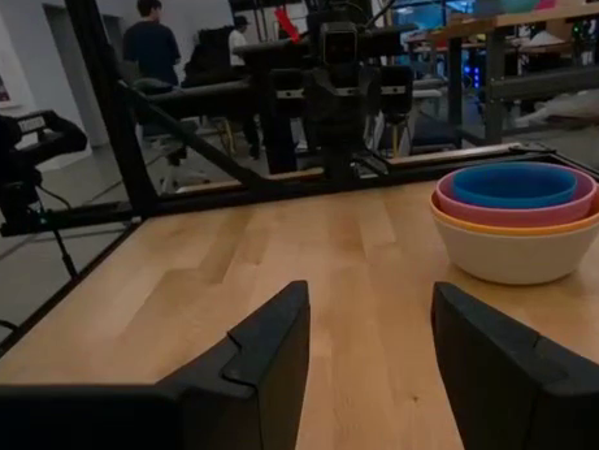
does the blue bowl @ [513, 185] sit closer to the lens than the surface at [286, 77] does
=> Yep.
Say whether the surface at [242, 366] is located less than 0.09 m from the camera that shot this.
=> Yep.
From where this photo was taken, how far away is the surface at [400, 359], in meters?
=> In camera coordinates, the surface at [400, 359] has a depth of 0.327 m.
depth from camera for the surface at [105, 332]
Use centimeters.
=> The range from the camera to the surface at [105, 332] is 42.7 cm.
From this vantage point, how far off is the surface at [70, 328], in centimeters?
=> In this image, the depth of the surface at [70, 328] is roughly 44.3 cm.
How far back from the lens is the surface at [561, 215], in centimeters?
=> The distance from the camera to the surface at [561, 215] is 35.5 cm.
